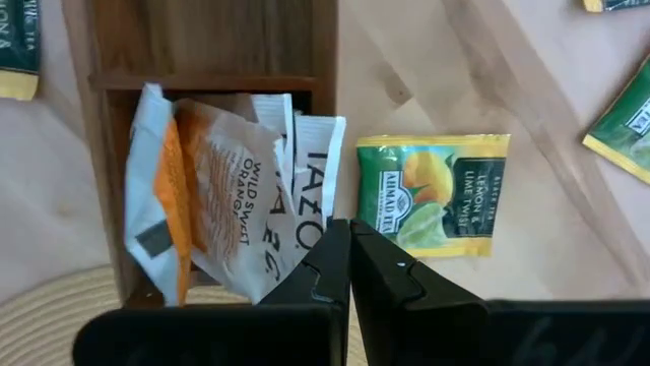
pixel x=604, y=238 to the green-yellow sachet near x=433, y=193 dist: 0.107 meters
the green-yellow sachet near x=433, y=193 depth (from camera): 0.165 meters
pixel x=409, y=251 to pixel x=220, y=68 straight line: 0.128 meters
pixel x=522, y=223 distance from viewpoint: 0.177 meters
